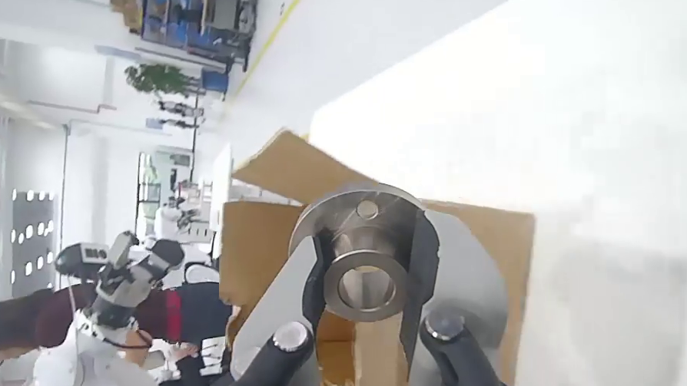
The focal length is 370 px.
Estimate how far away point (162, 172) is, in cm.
606.8
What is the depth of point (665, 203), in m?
0.275
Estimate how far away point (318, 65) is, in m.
2.736
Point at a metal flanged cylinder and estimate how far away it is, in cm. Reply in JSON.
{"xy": [366, 224], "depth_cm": 12.5}
